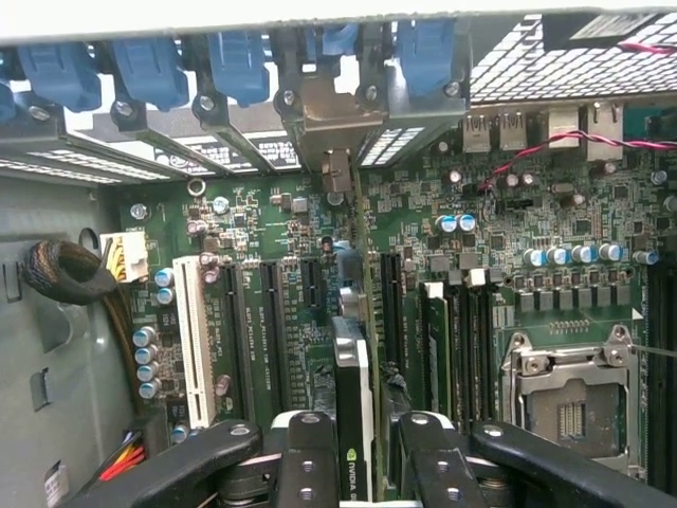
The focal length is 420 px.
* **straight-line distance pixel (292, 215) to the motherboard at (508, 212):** 0.11 m.
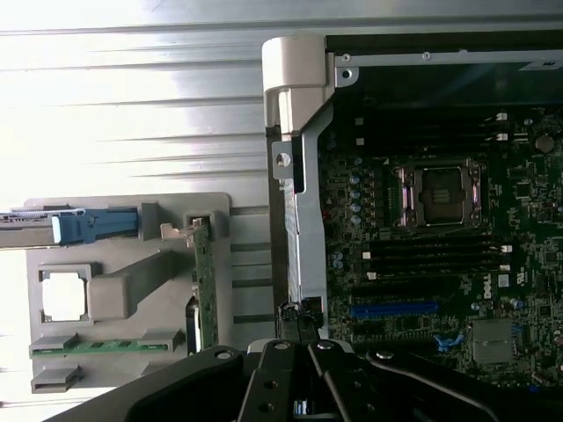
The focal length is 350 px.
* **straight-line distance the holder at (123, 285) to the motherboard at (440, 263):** 0.31 m.
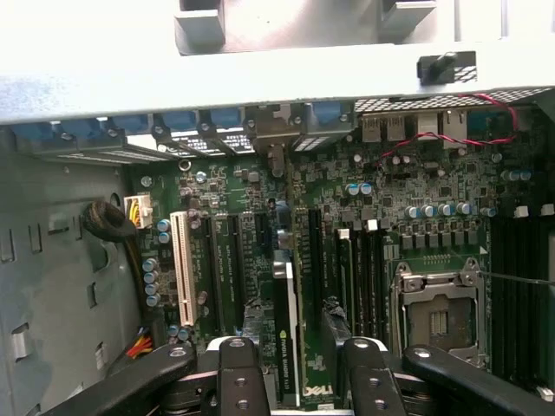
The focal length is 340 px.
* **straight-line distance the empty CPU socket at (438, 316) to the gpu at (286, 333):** 0.15 m.
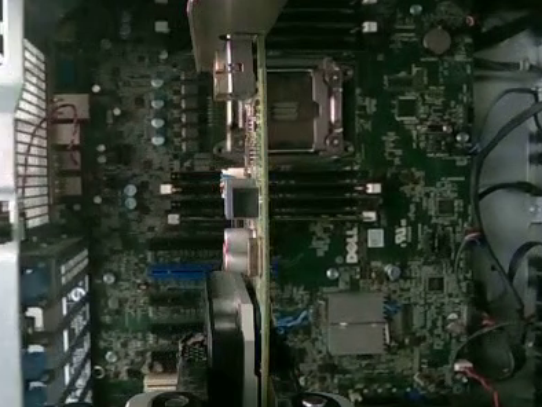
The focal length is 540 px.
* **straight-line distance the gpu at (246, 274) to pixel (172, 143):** 0.25 m.
